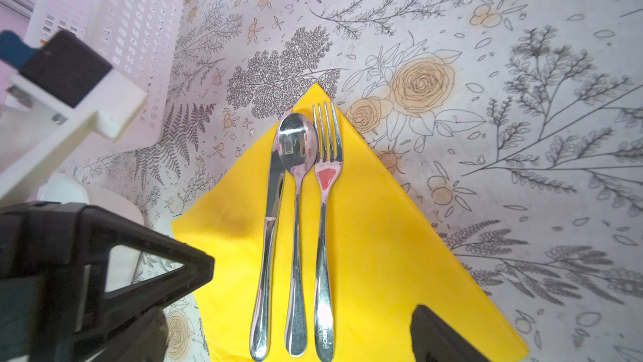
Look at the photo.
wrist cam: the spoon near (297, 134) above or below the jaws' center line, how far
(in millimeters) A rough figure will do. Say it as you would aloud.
Thirty millimetres up
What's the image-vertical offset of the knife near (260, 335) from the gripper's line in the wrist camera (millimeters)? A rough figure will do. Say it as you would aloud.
Ninety-six millimetres down
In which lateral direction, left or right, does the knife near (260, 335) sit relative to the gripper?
Left
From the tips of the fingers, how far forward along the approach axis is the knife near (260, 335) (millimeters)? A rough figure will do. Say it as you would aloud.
Fifty-seven millimetres
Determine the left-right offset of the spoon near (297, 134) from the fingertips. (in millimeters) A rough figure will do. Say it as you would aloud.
Eight millimetres right
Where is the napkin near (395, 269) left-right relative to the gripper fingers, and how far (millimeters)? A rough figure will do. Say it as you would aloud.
Sixty-six millimetres right
